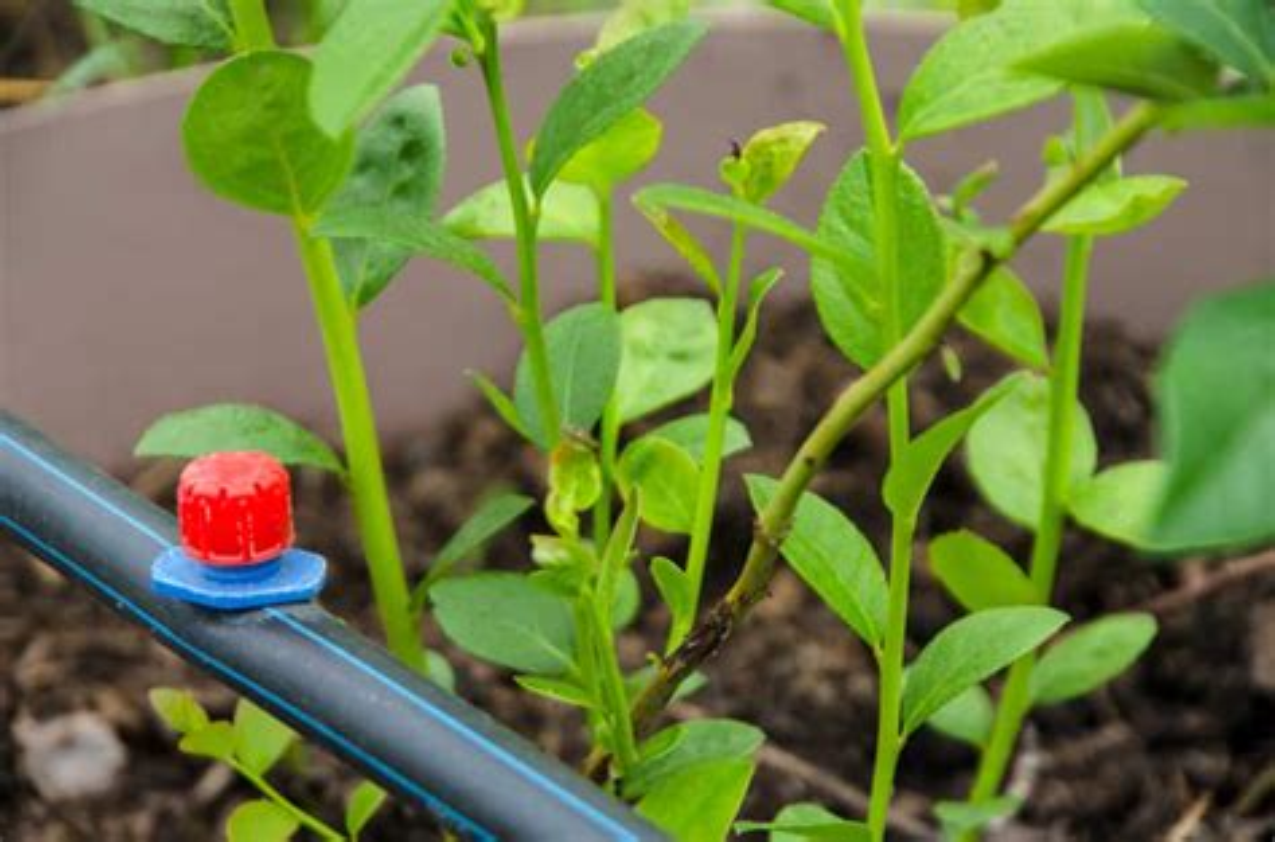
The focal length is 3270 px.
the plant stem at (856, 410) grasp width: 0.004 meters
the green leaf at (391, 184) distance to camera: 0.481 meters
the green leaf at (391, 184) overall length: 0.033 meters
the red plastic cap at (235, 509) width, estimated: 0.015 meters
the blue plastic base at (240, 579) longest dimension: 0.023 meters
